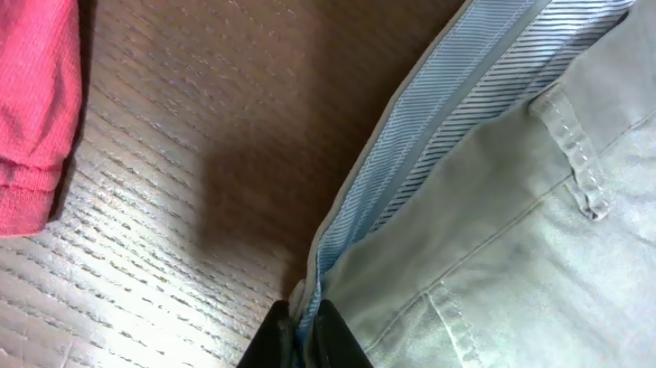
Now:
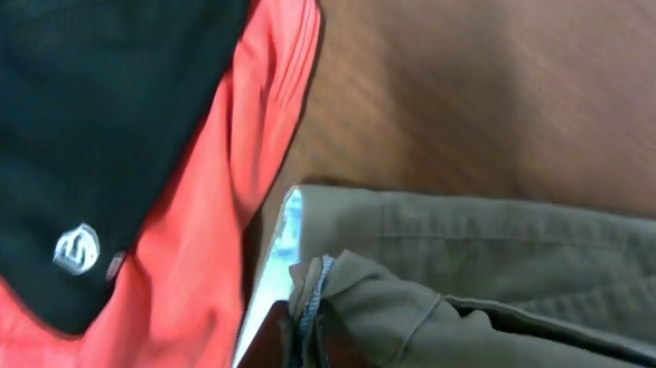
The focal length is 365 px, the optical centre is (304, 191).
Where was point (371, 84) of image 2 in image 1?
out of view
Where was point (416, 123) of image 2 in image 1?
out of view
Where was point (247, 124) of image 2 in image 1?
out of view
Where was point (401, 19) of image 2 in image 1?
out of view
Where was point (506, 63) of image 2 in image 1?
out of view
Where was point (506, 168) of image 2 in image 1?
out of view
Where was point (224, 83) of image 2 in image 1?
out of view
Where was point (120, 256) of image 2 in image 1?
out of view
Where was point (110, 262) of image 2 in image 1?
out of view
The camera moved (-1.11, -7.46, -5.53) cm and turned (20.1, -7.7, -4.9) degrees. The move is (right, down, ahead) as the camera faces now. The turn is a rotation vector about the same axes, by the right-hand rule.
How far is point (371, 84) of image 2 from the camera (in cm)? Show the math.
Match in image 1: out of view, so can't triangulate
Depth by eye ≈ 18.6 cm
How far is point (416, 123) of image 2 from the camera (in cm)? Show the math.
Match in image 1: out of view, so can't triangulate
Depth by eye ≈ 18.4 cm
